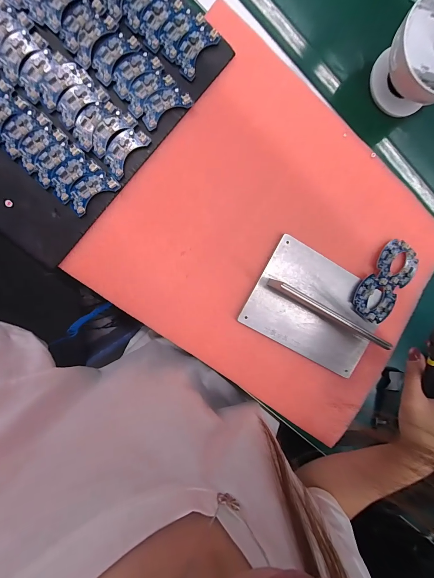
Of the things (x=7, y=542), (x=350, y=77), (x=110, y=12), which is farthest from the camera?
(x=350, y=77)

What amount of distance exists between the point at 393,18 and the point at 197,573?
625 mm

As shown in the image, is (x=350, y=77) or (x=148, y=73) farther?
(x=350, y=77)

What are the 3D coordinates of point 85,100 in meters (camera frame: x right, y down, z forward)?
(-0.158, -0.227, 0.323)

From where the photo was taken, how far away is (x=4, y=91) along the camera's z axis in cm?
31.3

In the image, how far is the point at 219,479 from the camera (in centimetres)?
23.0

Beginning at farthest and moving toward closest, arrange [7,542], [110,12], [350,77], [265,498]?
[350,77] > [110,12] > [265,498] > [7,542]

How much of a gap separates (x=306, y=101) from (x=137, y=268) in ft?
1.062

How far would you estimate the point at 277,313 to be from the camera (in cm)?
38.6

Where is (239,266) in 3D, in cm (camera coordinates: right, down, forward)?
(3.2, -3.2, 38.6)

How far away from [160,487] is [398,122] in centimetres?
57.2

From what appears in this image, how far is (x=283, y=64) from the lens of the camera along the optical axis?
36.0 centimetres

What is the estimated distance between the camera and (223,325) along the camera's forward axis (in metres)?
0.385

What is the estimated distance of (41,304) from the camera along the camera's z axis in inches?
32.09

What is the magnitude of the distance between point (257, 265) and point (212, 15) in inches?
12.70

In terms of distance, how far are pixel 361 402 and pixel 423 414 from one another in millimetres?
146

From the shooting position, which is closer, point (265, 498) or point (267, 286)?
point (265, 498)

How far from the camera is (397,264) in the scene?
403mm

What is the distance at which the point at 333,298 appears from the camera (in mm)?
394

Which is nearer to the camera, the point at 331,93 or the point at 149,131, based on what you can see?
the point at 149,131

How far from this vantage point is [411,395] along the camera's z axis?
30.6 centimetres

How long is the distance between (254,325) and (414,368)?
196mm

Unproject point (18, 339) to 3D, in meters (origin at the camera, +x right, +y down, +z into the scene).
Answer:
(-0.224, 0.057, 0.303)
